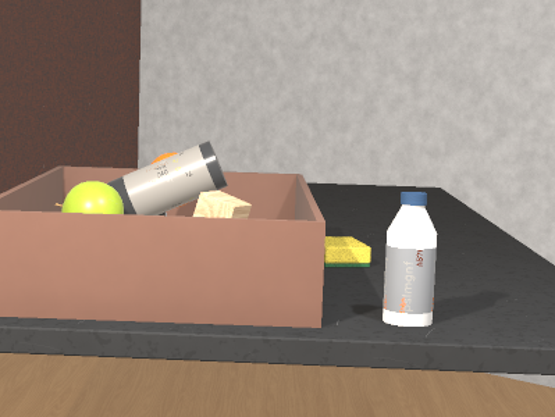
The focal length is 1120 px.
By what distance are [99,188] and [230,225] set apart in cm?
23.3

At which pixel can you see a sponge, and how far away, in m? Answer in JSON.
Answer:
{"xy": [345, 252], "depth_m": 1.666}

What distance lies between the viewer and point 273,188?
183.6cm

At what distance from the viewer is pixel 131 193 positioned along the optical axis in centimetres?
147.6

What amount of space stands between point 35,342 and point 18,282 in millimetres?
79

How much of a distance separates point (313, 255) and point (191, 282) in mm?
140

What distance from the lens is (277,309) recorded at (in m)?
1.26

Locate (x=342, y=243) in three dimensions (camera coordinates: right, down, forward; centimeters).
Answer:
(9.8, 5.4, 169.7)

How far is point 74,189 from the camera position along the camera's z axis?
1403 mm

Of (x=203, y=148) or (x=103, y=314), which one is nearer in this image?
(x=103, y=314)

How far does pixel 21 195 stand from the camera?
1.49 meters

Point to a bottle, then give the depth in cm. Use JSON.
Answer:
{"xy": [411, 264], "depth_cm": 127.9}

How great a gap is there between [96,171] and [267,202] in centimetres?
28.5

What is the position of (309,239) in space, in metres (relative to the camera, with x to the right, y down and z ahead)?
(0.036, 0.035, 1.251)

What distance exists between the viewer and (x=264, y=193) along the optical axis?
1837 mm

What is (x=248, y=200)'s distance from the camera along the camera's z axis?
6.030 feet

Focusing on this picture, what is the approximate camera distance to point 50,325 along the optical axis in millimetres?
1218
